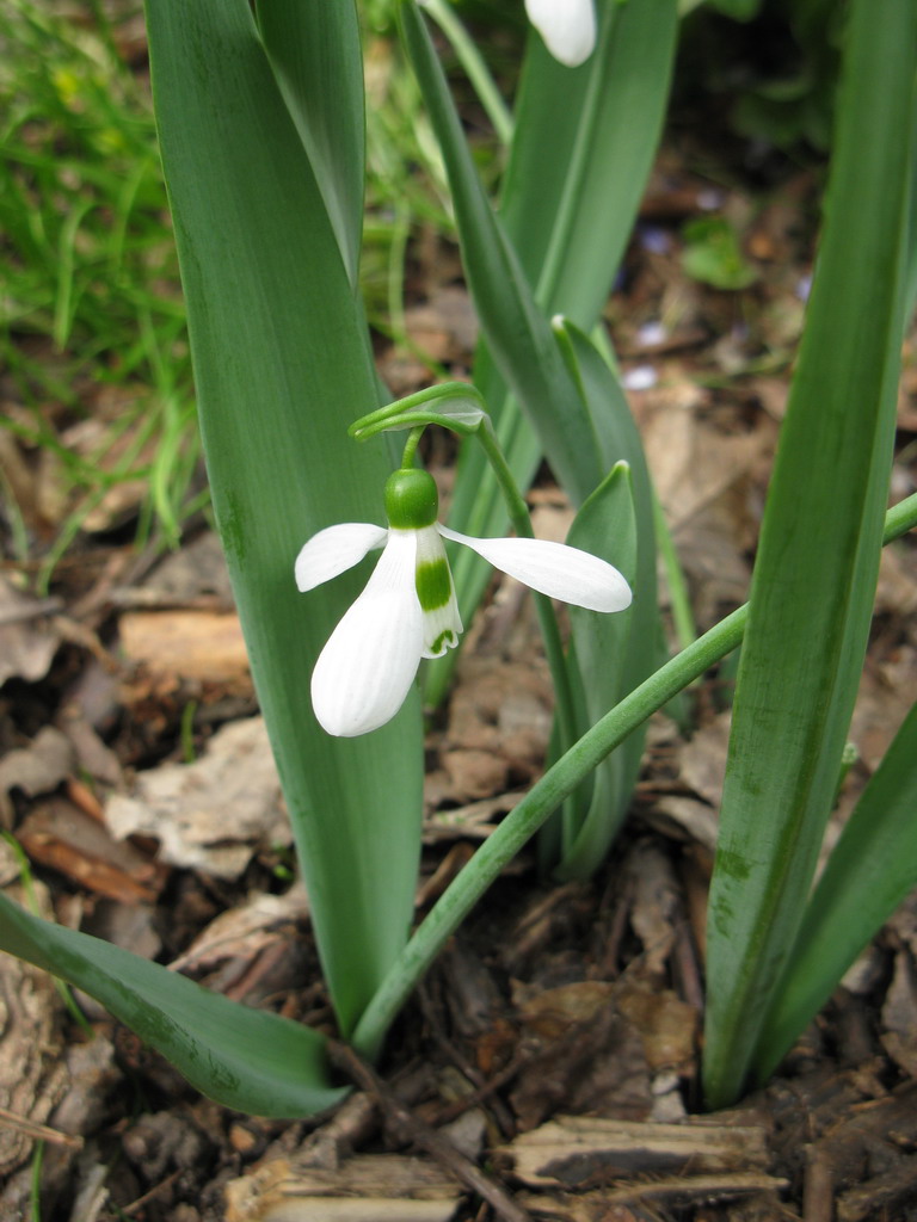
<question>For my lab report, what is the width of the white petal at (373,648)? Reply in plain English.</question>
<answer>The estimated width of the white petal at (373,648) is 12 millimetres.</answer>
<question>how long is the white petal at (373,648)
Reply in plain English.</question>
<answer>Physically, the white petal at (373,648) is about 27 millimetres in length.</answer>
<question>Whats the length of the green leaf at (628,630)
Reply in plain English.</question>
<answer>Judging from the image, the green leaf at (628,630) is about 87 millimetres long.</answer>
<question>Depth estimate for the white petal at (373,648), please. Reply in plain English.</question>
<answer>The white petal at (373,648) is at a depth of 170 millimetres.</answer>
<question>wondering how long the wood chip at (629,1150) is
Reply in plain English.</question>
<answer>The longest side of the wood chip at (629,1150) is approximately 45 millimetres.</answer>
